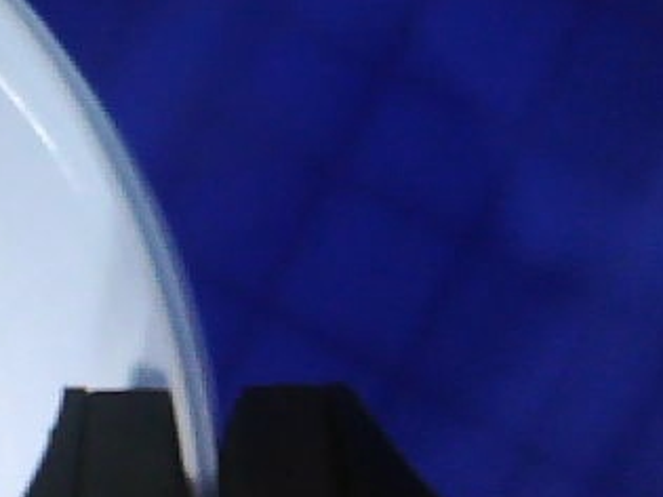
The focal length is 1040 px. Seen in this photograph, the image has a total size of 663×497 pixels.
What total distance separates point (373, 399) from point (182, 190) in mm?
62

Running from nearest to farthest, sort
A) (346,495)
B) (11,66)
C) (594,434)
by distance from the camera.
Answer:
1. (346,495)
2. (11,66)
3. (594,434)

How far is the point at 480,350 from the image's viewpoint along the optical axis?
231mm

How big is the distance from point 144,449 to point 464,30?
0.543 ft

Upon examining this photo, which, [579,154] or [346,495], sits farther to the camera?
[579,154]

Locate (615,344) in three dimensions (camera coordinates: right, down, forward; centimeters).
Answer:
(5.9, 2.0, 23.2)

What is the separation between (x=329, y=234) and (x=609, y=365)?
0.210 feet

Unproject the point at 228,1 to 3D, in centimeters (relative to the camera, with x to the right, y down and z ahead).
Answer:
(-2.4, -5.9, 24.4)

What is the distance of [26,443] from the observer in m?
0.14

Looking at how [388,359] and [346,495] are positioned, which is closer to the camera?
[346,495]

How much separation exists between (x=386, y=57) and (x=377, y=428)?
0.15 meters

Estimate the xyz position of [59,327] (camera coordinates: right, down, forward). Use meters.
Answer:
(-0.035, 0.010, 0.133)

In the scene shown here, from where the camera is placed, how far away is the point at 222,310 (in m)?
0.23

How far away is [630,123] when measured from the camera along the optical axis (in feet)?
0.78

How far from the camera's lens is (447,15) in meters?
0.24

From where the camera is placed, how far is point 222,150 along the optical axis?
23.7 cm

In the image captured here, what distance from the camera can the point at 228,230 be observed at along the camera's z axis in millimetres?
235

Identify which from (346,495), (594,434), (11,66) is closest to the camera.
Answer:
(346,495)

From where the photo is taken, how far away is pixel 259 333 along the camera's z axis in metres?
0.23

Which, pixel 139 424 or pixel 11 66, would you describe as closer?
pixel 139 424

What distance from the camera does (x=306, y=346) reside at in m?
0.23

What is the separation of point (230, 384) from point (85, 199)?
105mm

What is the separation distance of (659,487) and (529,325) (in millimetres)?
40
